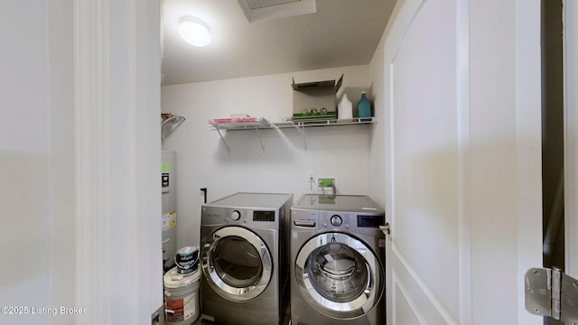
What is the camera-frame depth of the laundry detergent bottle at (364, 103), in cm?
164.2
